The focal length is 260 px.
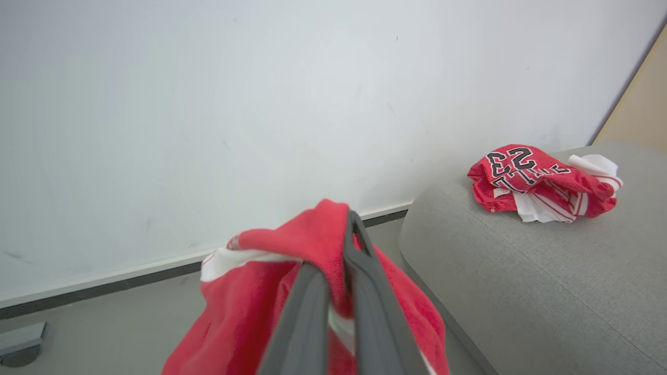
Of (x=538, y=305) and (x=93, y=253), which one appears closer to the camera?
(x=538, y=305)

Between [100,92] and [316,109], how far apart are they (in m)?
0.408

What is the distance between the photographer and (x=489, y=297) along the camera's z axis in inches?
18.44

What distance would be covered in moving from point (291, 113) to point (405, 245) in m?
0.440

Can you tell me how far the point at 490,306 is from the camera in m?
0.469

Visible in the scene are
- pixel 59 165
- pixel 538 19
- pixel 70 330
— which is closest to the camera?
pixel 59 165

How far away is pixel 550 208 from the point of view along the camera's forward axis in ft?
1.517

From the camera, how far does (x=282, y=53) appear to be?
1.675 feet

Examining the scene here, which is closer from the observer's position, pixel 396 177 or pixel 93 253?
pixel 93 253

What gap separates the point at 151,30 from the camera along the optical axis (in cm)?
40.8

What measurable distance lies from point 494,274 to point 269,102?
1.857 feet

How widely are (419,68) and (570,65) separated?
71.8 centimetres

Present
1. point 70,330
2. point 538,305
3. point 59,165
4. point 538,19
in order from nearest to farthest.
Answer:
point 538,305 → point 59,165 → point 70,330 → point 538,19

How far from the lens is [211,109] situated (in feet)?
1.685

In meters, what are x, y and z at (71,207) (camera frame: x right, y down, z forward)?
(-0.541, 0.017, 0.498)

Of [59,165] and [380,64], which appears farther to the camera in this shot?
[380,64]

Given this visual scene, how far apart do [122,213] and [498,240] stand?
78.1cm

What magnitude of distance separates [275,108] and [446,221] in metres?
0.450

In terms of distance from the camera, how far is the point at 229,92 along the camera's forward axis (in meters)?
0.510

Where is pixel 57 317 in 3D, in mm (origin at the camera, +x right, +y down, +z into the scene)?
(-669, 287, 570)

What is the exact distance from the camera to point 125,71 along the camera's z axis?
16.59 inches

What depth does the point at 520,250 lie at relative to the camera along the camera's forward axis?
1.448ft

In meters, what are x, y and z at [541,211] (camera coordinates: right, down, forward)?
(0.384, 0.023, 0.463)
